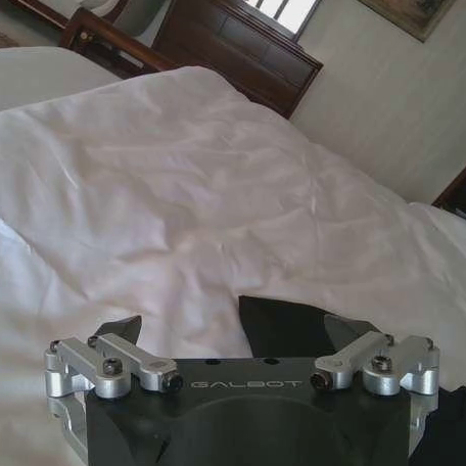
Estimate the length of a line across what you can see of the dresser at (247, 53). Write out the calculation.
Real size ≈ 115.0 cm
Opposite edges: (167, 13), (309, 84)
Size in the image = √((309 - 167)² + (84 - 13)²) = 159 px
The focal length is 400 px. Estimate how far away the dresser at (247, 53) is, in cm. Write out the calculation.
Depth = focal length · real size / size in the image = 400 · 115.0 / 159 = 289.3 cm
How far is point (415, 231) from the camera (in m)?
1.184
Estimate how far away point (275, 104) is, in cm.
305.0
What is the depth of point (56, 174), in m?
0.395
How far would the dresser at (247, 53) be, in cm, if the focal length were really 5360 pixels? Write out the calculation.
Depth = focal length · real size / size in the image = 5360 · 115.0 / 159 = 3876.7 cm
